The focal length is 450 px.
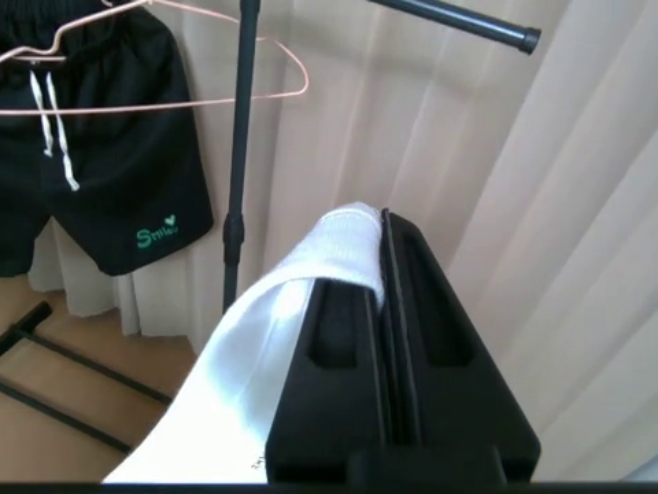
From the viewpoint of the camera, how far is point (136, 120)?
77.5cm

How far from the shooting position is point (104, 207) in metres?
0.833

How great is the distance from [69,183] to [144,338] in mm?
821

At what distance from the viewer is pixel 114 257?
2.958ft

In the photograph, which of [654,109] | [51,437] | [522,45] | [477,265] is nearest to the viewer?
[522,45]

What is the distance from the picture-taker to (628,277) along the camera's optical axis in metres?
0.774

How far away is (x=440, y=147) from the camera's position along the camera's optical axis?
76.8 cm

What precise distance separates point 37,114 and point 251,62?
371 mm

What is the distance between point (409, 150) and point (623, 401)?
2.407ft

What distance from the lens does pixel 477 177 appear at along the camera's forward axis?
76.6cm

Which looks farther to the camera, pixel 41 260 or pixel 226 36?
pixel 41 260

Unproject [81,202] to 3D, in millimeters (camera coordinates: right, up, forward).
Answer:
(-441, 80, 804)

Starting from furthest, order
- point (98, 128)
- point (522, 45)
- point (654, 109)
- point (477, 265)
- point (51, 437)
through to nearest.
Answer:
point (51, 437) > point (477, 265) > point (98, 128) > point (654, 109) > point (522, 45)

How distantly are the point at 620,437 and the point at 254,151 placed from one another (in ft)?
3.471

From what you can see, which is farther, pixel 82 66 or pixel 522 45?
pixel 82 66

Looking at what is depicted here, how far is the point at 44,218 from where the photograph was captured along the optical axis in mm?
822

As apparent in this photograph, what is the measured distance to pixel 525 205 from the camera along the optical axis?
762 millimetres

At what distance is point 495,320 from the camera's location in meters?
0.940

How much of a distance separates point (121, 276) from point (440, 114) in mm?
964

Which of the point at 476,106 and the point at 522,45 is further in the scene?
the point at 476,106

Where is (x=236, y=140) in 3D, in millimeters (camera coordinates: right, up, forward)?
(-123, 143, 601)

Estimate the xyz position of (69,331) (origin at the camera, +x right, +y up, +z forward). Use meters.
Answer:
(-0.825, -0.268, 1.430)

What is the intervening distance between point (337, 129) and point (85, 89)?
423mm
